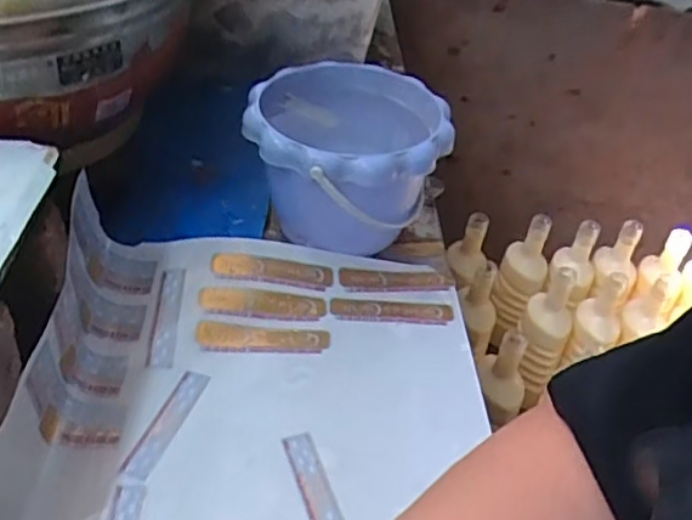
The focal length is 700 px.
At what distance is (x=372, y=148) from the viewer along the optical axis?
0.556 m

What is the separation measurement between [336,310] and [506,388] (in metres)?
0.488

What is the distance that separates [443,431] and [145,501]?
0.605ft

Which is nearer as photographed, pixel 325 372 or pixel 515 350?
pixel 325 372

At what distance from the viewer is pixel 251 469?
0.413m

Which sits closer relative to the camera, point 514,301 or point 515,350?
point 515,350

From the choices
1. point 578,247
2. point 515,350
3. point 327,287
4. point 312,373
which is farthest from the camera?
point 578,247

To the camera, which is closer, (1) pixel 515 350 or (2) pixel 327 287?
(2) pixel 327 287

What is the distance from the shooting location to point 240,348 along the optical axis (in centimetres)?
48.3

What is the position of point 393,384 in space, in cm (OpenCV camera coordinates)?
(3.2, 8.4, 47.3)

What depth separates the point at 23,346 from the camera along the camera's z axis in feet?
1.199

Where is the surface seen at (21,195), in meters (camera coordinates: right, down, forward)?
(-0.172, -0.034, 0.373)

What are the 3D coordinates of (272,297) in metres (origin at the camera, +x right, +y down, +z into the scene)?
(-0.053, 0.027, 0.509)

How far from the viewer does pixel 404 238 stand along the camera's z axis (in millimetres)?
578

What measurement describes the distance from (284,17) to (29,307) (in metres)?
0.419

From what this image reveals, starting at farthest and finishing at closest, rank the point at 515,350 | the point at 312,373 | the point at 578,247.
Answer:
the point at 578,247, the point at 515,350, the point at 312,373

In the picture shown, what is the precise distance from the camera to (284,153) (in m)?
0.475

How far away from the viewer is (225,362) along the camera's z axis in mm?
474

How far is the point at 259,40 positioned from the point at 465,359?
0.393 metres

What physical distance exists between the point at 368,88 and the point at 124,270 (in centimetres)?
24.3

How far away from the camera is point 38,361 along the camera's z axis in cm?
38.9

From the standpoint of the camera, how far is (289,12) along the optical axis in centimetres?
67.8

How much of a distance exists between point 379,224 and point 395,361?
100 mm
